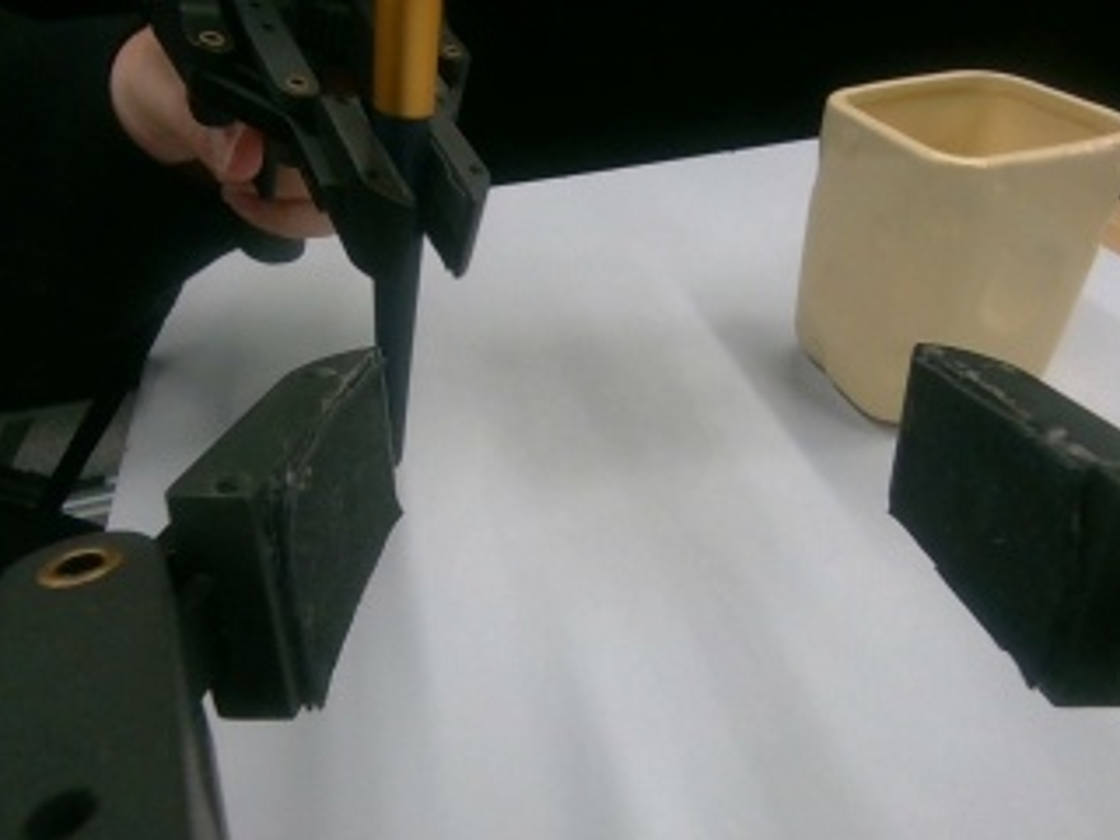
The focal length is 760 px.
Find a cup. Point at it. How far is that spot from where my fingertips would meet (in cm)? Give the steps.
Where the fingertips would meet: at (650, 464), depth ≈ 11.2 cm
Cup: at (974, 162), depth ≈ 22.8 cm
Forward = object depth - fingertip depth = 22.8 - 11.2 = 11.6 cm
Right of the fingertips ≈ 10.7 cm
Down from the fingertips ≈ -8.4 cm
Distance = sqrt(forward^2 + right^2 + down^2) = sqrt(11.6^2 + 10.7^2 + (-8.4)^2) = 17.9 cm
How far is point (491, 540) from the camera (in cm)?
26.6
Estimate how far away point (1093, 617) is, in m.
0.071
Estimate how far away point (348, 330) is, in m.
0.378
